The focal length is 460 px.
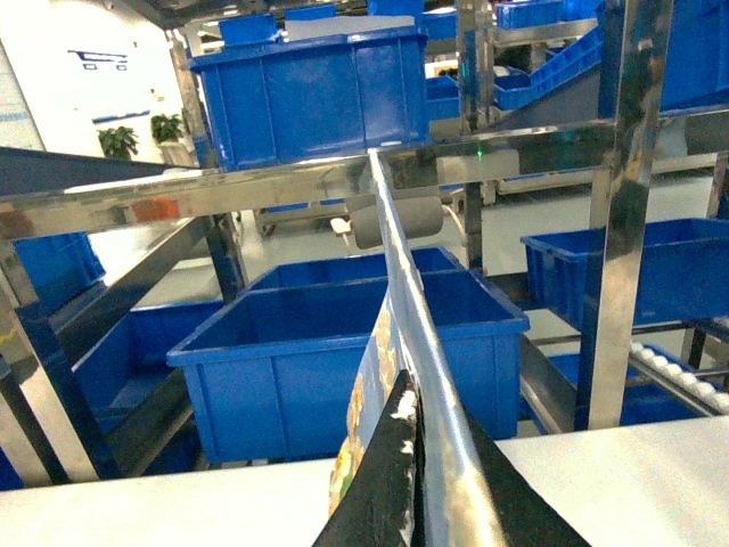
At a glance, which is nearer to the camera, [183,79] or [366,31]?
[366,31]

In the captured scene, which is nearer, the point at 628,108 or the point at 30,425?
the point at 628,108

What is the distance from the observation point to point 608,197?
1.399ft

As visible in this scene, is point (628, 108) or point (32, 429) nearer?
point (628, 108)

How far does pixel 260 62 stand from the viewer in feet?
2.125

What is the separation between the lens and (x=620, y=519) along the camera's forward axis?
43.8 centimetres

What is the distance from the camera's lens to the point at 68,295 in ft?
2.436

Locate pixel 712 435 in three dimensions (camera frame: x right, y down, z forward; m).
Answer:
(0.378, 0.172, 0.509)

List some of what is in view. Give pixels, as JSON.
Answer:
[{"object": "glossy bag", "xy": [393, 296]}]

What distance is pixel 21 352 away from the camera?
0.502 meters

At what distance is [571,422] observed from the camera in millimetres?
634

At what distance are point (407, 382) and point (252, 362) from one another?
0.541 metres

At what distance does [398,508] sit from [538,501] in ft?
0.066

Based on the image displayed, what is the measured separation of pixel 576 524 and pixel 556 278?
65.8 cm

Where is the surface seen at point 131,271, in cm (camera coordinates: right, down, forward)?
(-43.8, -2.0, 81.9)

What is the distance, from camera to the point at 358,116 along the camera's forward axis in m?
0.670

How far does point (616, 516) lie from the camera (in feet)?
1.445

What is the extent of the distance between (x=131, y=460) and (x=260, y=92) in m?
0.588
